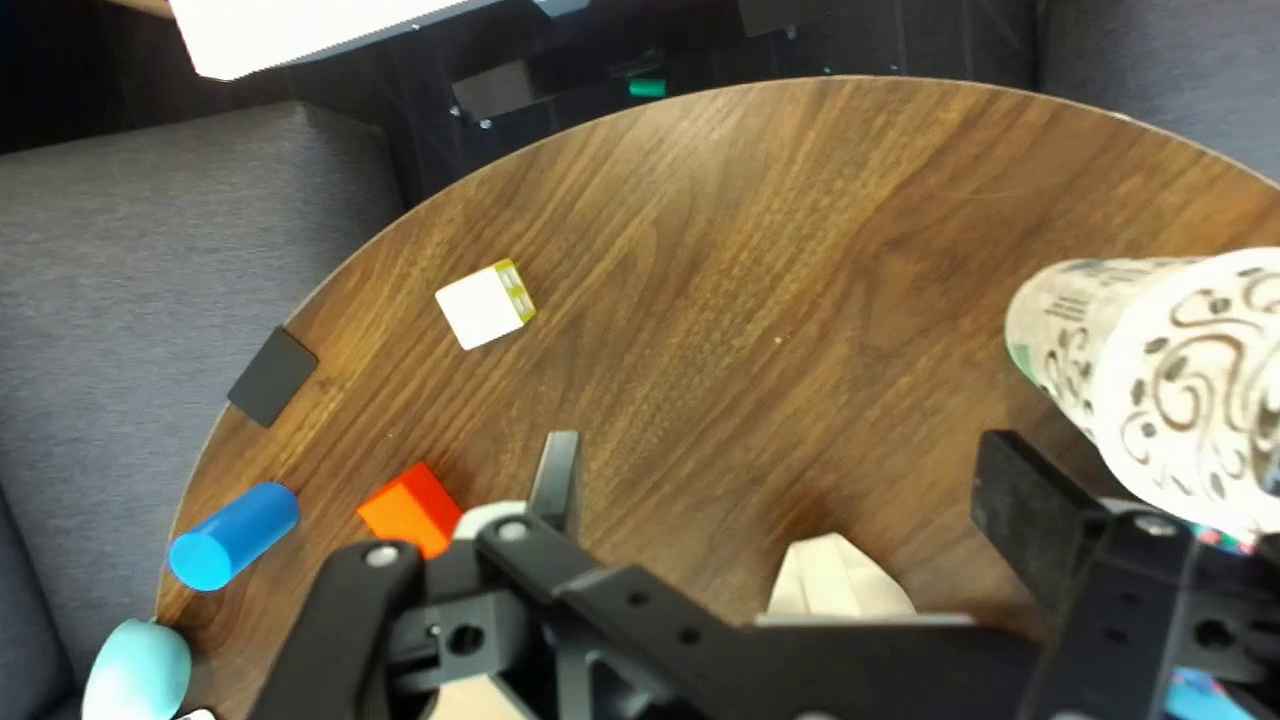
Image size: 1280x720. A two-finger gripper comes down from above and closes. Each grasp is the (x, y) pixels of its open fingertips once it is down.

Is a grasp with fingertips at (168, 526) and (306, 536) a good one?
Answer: Yes

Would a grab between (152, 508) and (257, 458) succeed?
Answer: No

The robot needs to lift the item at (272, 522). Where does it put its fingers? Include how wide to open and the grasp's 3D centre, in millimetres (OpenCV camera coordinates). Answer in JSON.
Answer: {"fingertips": [[201, 493], [274, 570]], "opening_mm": 52, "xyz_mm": [-202, 83, 364]}

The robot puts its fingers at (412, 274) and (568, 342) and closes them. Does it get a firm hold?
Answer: Yes

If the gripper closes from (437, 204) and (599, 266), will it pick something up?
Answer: No

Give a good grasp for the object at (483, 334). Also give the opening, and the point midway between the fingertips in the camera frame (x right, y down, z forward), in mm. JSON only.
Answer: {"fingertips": [[422, 327], [566, 269]], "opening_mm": 78, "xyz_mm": [-73, -32, 352]}

